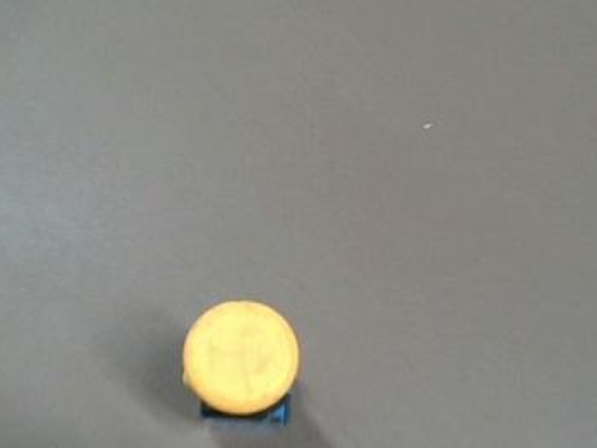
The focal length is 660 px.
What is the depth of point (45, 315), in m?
0.30
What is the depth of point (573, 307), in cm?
30.6
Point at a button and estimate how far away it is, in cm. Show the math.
Pixel: (241, 356)
Opposite edges: (181, 356), (298, 367)
Size in pixels = sqrt((298 - 181)**2 + (367 - 356)**2) = 118 px
Physical size ~ 3.8 cm
Depth = focal length * physical size / size in pixels = 660 * 3.8 / 118 = 21.3 cm
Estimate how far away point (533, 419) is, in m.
0.29
